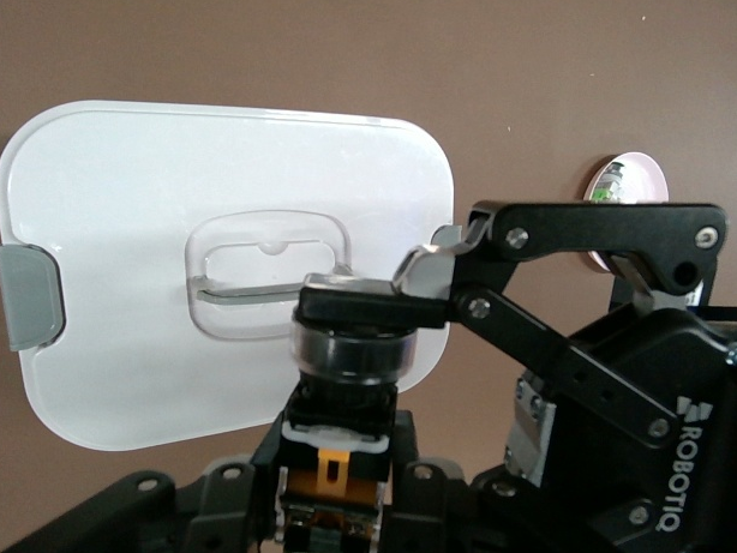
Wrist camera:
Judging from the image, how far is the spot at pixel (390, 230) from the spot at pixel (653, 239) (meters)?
0.277 meters

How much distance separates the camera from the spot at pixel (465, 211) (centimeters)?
59.3 centimeters

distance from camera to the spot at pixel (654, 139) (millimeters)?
720 millimeters

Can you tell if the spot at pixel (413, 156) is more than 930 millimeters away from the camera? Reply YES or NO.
NO

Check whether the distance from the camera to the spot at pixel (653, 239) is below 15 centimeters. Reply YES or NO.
YES

